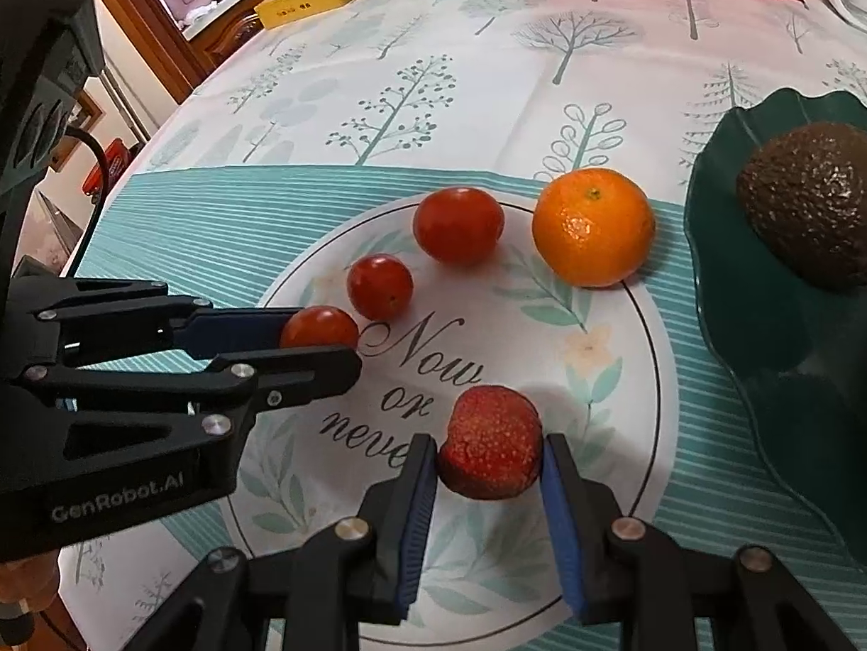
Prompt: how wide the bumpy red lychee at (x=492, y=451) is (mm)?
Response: Roughly 26 mm.

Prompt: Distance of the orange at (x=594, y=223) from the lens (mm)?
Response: It's 138 mm away.

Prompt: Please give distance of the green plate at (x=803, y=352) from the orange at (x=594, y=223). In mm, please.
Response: Roughly 88 mm.

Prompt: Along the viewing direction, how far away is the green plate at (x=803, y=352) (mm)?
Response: 123 mm.

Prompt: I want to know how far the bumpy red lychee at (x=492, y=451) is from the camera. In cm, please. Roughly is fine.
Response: 11 cm from the camera.

